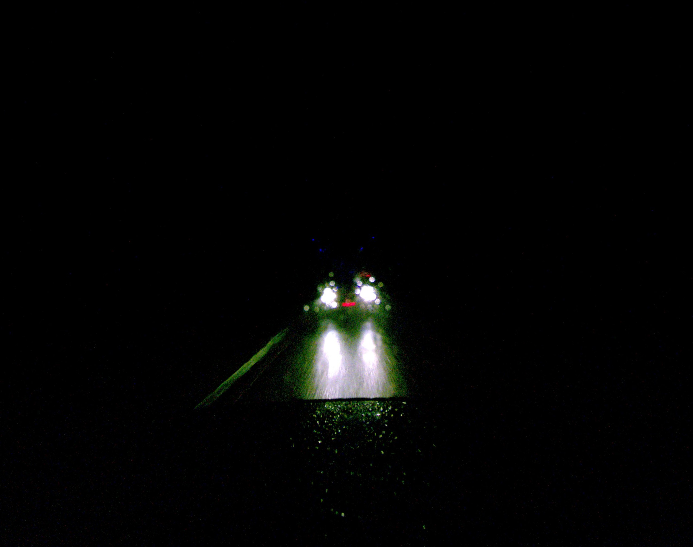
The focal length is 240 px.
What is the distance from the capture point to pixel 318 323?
28.4ft

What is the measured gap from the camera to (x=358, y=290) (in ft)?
34.6

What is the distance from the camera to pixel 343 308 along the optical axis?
9149mm

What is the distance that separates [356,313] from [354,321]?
789mm

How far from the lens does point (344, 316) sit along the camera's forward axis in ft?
32.3

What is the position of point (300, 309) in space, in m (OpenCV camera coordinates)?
(-2.29, 1.62, 11.84)

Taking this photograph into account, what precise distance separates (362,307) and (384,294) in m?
9.77

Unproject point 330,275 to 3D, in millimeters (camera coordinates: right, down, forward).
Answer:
(-5479, -304, 78979)

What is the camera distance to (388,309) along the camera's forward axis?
11.2 meters

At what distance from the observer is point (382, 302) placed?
1408cm

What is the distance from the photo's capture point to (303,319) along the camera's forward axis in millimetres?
9328

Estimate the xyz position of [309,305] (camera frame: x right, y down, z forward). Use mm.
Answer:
(-2044, 1588, 13076)

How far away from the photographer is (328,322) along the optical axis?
8932mm

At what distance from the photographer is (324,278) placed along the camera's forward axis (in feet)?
216
